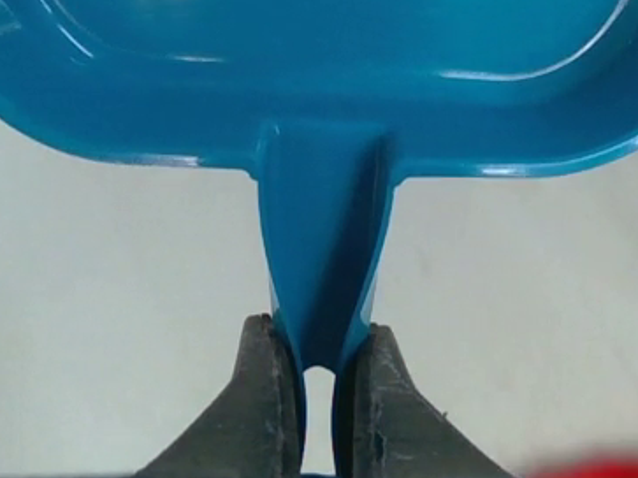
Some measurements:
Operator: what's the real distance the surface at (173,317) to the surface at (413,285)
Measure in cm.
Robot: 14.6 cm
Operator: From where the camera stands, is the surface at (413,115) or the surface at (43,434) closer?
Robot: the surface at (413,115)
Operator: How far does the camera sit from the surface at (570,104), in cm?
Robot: 12.5 cm
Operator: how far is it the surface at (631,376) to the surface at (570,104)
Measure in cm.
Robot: 29.1 cm
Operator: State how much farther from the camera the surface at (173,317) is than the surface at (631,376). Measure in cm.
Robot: 8.0 cm
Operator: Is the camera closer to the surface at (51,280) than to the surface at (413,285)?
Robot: no
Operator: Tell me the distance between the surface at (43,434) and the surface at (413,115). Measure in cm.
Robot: 41.1 cm
